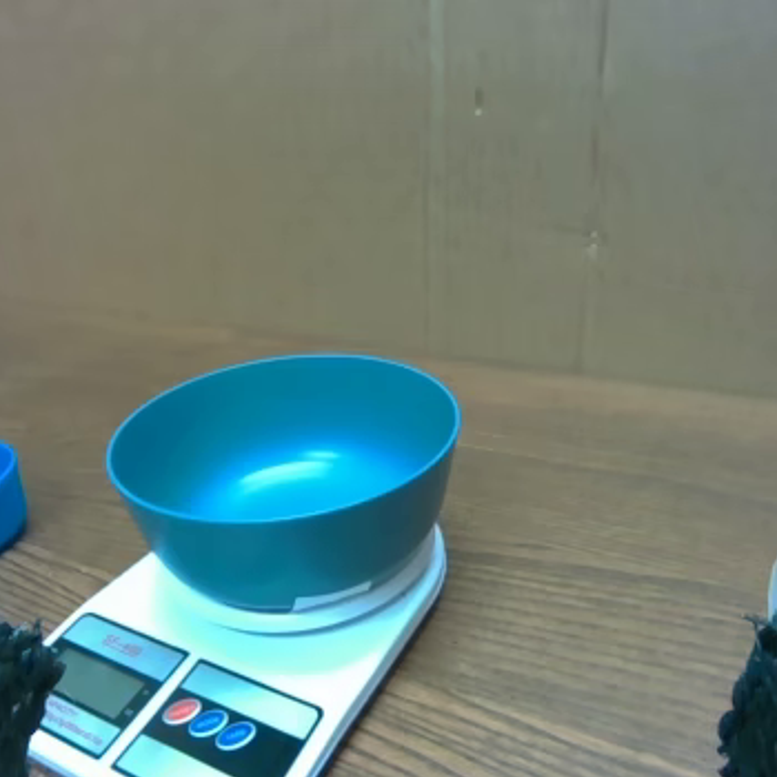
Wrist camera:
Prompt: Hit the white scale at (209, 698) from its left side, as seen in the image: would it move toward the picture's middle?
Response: yes

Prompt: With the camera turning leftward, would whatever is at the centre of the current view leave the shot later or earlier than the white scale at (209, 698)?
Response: earlier

